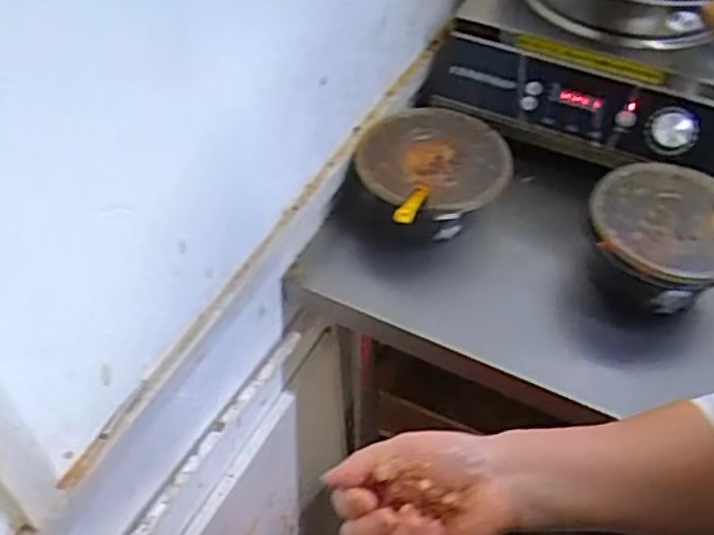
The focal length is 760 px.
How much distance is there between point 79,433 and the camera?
60.0 centimetres

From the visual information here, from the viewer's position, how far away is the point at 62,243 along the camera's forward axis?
1.736ft

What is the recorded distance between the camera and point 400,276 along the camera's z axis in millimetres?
868

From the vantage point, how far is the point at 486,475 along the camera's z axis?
44.3 centimetres

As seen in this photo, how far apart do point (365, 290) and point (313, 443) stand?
1.075ft

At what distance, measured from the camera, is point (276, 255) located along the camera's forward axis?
2.577 feet

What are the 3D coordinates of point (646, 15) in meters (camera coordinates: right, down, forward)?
(0.314, -0.274, 0.818)

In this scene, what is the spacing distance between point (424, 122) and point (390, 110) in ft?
0.139

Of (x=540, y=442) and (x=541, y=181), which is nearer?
(x=540, y=442)

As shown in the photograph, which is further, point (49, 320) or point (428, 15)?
point (428, 15)

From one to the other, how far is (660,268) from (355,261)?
319 millimetres

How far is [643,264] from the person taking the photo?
2.431ft

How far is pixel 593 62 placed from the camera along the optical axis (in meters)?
0.868

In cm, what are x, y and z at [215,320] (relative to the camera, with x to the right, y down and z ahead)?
(-13.1, 4.9, 71.3)

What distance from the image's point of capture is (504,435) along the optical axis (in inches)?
18.25

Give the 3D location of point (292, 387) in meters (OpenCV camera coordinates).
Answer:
(-0.086, 0.160, 1.021)

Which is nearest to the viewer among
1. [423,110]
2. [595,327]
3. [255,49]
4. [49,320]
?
[49,320]

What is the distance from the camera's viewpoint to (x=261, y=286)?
790mm

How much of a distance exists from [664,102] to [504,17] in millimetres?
221

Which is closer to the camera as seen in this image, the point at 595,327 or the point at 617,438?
the point at 617,438

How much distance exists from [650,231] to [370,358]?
0.510 m

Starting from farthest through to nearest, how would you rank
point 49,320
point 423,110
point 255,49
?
1. point 423,110
2. point 255,49
3. point 49,320

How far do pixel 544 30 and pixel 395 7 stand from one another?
19.4cm
